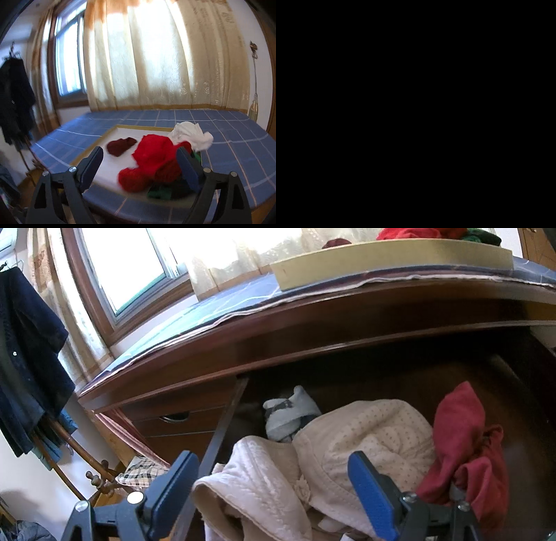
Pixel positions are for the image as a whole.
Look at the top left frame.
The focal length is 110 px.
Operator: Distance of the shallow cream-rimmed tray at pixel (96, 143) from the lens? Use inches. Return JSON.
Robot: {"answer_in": 12.9}
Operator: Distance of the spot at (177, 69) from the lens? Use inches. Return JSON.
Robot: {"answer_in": 19.2}
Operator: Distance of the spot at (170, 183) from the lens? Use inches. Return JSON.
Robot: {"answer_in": 5.6}
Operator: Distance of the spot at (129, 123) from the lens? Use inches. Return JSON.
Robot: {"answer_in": 19.4}
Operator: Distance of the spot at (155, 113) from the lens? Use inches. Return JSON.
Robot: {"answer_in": 22.9}
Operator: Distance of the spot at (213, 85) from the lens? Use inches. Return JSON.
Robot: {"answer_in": 17.9}
